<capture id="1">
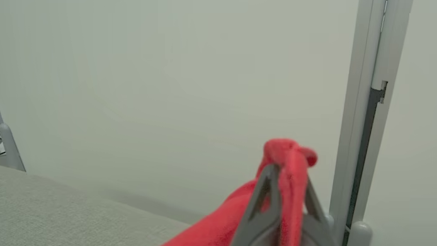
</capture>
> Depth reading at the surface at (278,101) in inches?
20.3 inches
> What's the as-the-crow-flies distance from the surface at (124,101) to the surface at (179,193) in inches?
9.0 inches
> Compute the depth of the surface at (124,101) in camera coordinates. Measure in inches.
28.1 inches
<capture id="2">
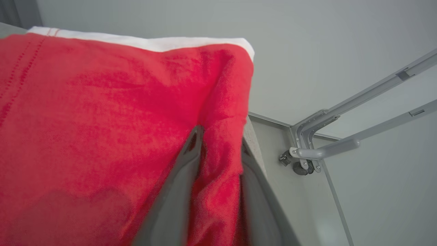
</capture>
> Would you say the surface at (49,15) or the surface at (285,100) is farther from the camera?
the surface at (285,100)
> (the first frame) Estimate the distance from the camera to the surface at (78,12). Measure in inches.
27.6 inches
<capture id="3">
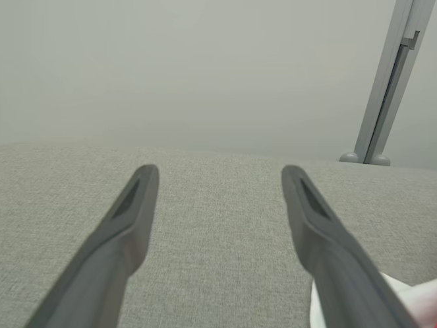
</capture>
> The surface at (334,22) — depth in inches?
22.3 inches
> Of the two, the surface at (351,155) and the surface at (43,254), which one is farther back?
the surface at (351,155)
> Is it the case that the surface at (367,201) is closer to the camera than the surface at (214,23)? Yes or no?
yes
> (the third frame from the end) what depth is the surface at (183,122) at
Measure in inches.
25.3 inches
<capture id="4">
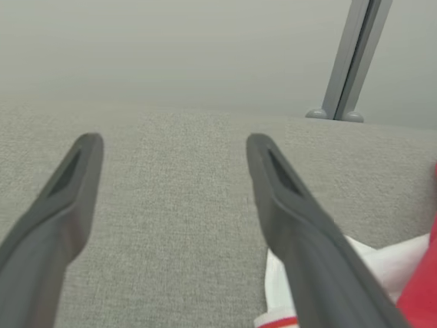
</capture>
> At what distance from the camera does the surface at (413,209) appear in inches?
11.7 inches
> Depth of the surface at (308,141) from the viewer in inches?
14.7 inches
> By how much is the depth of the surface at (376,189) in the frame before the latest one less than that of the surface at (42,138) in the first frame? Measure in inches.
23.8 inches
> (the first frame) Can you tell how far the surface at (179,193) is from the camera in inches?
28.5 inches
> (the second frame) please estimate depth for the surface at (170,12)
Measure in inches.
14.1 inches
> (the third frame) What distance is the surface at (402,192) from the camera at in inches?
13.5 inches
